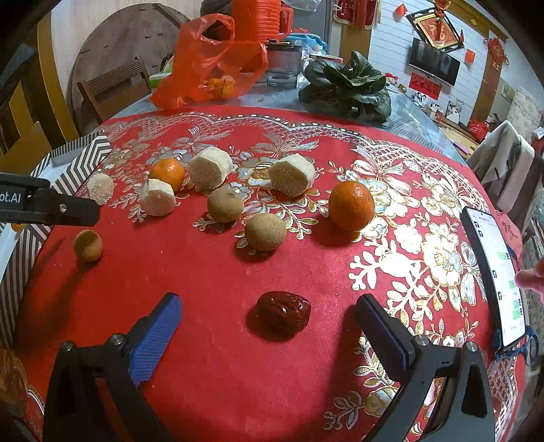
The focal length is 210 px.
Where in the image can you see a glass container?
(284, 65)

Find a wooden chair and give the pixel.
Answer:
(114, 87)

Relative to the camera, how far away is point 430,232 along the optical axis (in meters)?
0.14

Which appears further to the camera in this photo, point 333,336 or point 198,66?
point 198,66

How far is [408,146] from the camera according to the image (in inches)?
9.38

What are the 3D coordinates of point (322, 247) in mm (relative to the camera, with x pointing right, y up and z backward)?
(36, -9, -137)

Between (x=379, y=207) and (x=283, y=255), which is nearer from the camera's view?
(x=283, y=255)

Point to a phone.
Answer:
[495, 275]

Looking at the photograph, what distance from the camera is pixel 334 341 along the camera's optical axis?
0.10 metres

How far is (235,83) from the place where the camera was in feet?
1.04

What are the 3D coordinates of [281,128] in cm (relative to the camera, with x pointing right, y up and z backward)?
(1.6, 13.4, -24.0)

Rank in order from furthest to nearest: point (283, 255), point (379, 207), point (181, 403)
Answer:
point (379, 207) → point (283, 255) → point (181, 403)

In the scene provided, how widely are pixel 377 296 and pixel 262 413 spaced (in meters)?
0.10

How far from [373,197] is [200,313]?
6.52 inches

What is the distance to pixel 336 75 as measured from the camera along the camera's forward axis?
23.4 centimetres

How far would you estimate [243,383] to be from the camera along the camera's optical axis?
3.44 inches

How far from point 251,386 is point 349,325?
0.06 m

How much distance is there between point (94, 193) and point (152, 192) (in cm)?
9.3

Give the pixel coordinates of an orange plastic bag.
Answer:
(207,65)

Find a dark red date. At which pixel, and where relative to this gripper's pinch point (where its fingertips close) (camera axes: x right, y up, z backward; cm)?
[283,315], offset (0.6, -0.3, 3.4)

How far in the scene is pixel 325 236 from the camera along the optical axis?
14.3cm

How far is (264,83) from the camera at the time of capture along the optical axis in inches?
16.65

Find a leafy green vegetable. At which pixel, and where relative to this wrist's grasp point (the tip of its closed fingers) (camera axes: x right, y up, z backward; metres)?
(347,87), offset (0.118, 0.258, -0.111)
